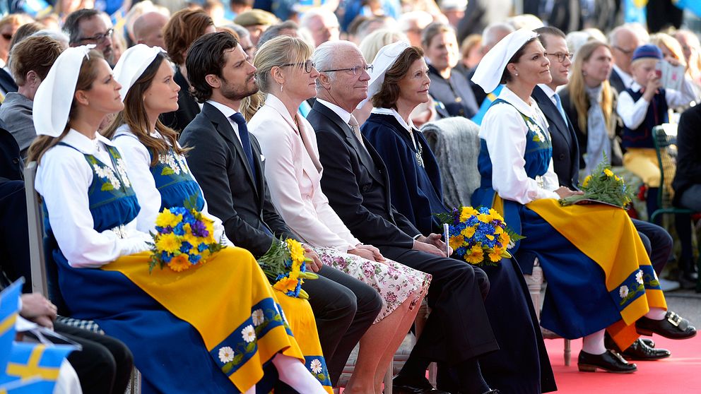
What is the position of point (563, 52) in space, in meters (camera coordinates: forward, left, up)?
(12.18, -1.20, 0.81)

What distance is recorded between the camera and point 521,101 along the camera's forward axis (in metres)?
11.2

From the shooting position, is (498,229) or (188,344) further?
(498,229)

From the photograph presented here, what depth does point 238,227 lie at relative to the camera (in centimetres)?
810

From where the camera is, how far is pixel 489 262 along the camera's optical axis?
9.73 metres

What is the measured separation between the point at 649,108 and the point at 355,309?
8374 millimetres

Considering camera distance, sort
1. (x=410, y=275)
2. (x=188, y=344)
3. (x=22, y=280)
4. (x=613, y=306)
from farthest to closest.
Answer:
(x=613, y=306) → (x=410, y=275) → (x=188, y=344) → (x=22, y=280)

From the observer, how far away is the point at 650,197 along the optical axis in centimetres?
1577

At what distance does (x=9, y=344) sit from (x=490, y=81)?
236 inches

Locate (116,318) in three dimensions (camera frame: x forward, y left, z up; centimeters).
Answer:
(687, 74, -39)

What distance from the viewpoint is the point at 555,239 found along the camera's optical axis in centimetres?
1072

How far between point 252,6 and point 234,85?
1317 cm

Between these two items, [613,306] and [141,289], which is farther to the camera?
[613,306]

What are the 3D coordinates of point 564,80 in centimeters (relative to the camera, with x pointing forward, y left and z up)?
(1224, -122, 66)

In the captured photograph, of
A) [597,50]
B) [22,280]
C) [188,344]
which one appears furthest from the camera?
[597,50]

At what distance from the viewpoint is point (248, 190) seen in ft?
27.7

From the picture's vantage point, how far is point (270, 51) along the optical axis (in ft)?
30.4

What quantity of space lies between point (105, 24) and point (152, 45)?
0.81 meters

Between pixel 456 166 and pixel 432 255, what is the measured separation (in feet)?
6.38

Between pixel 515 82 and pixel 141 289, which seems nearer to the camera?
pixel 141 289

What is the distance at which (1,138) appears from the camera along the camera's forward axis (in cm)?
809

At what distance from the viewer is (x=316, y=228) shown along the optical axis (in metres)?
8.84

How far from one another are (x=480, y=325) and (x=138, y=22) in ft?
13.5
